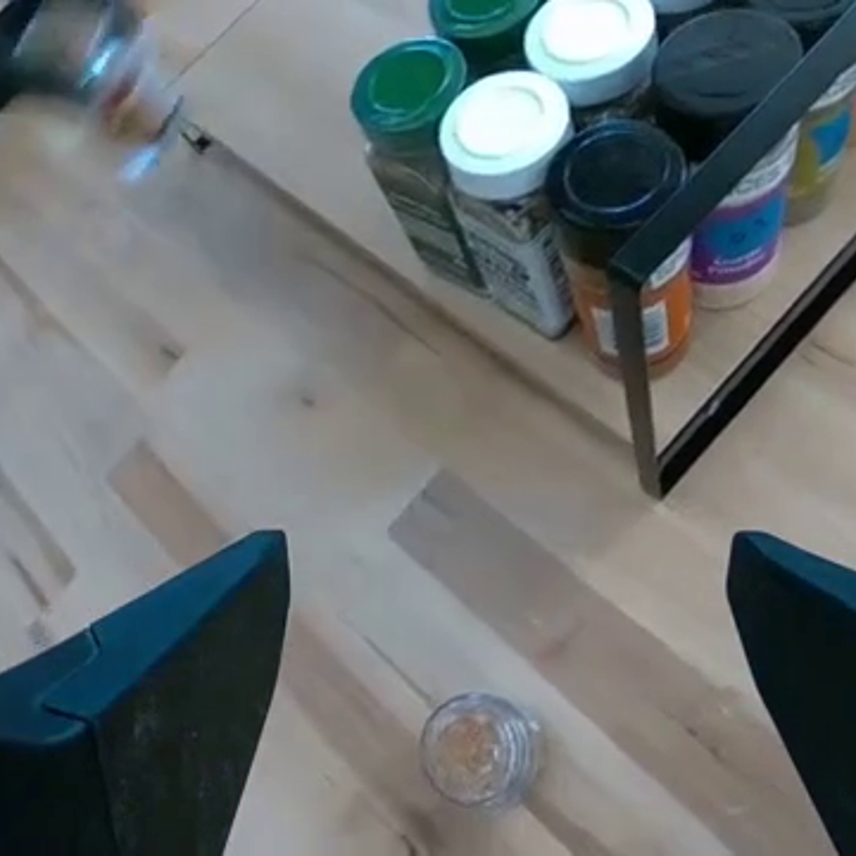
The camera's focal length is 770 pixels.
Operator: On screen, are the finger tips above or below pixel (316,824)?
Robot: above
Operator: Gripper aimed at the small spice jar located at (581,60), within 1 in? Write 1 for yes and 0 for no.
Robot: 0
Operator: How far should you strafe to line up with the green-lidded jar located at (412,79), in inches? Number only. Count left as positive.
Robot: 0.8
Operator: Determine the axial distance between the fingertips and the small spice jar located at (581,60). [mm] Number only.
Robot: 190
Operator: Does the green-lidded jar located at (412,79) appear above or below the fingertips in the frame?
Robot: above
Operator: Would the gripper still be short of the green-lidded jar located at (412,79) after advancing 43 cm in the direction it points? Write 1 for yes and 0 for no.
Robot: 0
